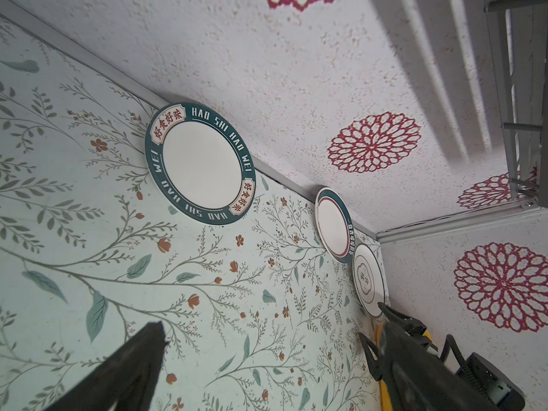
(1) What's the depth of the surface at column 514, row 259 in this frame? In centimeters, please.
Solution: 61.8
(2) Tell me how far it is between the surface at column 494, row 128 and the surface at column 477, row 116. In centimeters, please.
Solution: 5.4
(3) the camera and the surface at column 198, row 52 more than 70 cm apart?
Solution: No
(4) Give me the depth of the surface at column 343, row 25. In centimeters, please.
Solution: 27.5
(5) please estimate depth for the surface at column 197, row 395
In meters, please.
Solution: 0.259
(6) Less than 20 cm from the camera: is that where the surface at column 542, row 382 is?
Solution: No
